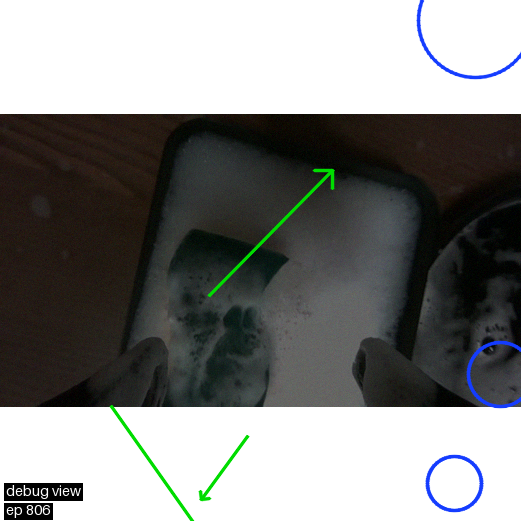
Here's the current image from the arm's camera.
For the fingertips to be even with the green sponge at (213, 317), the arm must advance 0.060 m.
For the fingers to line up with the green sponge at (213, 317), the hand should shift 0.030 m to the left.
